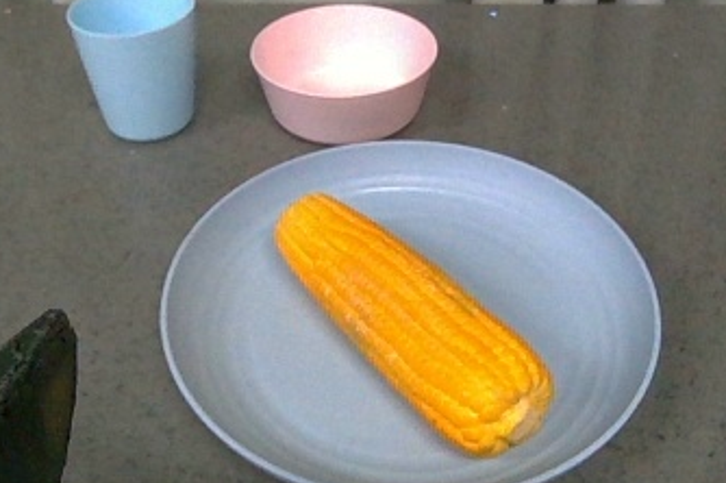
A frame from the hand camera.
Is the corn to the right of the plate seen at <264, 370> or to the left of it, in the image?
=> right
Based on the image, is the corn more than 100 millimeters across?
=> no
